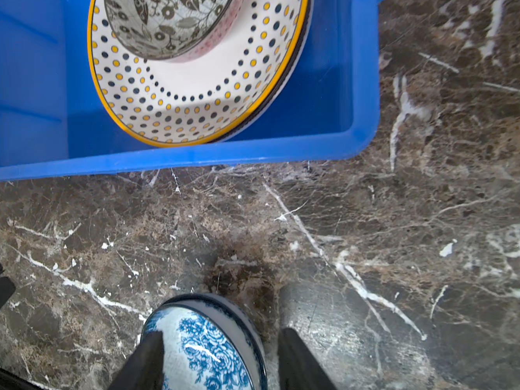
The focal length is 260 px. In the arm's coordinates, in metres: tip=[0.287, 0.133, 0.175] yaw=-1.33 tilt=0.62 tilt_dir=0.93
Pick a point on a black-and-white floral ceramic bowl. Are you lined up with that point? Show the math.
Black-and-white floral ceramic bowl: pixel (173, 5)
Where the gripper would land if it went straight down: (291, 251)
Offset right in the picture: about -0.094 m
Offset up in the picture: about 0.207 m
Picture right, in the arm's axes = (cos(yaw), sin(yaw)) = (cos(-1.33), sin(-1.33)) = (0.238, -0.971)
Picture up, in the arm's axes = (-sin(yaw), cos(yaw)) = (0.971, 0.238)
Move = offset right * picture right + offset up * picture up = -0.094 * (0.238, -0.971) + 0.207 * (0.971, 0.238) = (0.179, 0.141) m
New position = tip + move = (0.287, 0.133) + (0.179, 0.141) = (0.466, 0.274) m
Length of the move = sqrt(0.179^2 + 0.141^2) = 0.228 m
Lined up (within 0.02 m)? 0.228 >= 0.02, so no
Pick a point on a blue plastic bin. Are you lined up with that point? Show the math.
Blue plastic bin: pixel (48, 132)
Where the gripper would land if it went straight down: (291, 251)
Offset right in the picture: about -0.291 m
Offset up in the picture: about 0.123 m
Picture right, in the arm's axes = (cos(yaw), sin(yaw)) = (cos(-1.33), sin(-1.33)) = (0.238, -0.971)
Picture up, in the arm's axes = (-sin(yaw), cos(yaw)) = (0.971, 0.238)
Move = offset right * picture right + offset up * picture up = -0.291 * (0.238, -0.971) + 0.123 * (0.971, 0.238) = (0.050, 0.312) m
New position = tip + move = (0.287, 0.133) + (0.050, 0.312) = (0.337, 0.445) m
Length of the move = sqrt(0.050^2 + 0.312^2) = 0.316 m
Lined up (within 0.02 m)? 0.316 >= 0.02, so no
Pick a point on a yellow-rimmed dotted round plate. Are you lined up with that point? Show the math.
Yellow-rimmed dotted round plate: pixel (178, 104)
Where the gripper would land if it went straight down: (291, 251)
Offset right in the picture: about -0.098 m
Offset up in the picture: about 0.129 m
Picture right, in the arm's axes = (cos(yaw), sin(yaw)) = (cos(-1.33), sin(-1.33)) = (0.238, -0.971)
Picture up, in the arm's axes = (-sin(yaw), cos(yaw)) = (0.971, 0.238)
Move = offset right * picture right + offset up * picture up = -0.098 * (0.238, -0.971) + 0.129 * (0.971, 0.238) = (0.102, 0.126) m
New position = tip + move = (0.287, 0.133) + (0.102, 0.126) = (0.389, 0.259) m
Length of the move = sqrt(0.102^2 + 0.126^2) = 0.162 m
Lined up (within 0.02 m)? 0.162 >= 0.02, so no
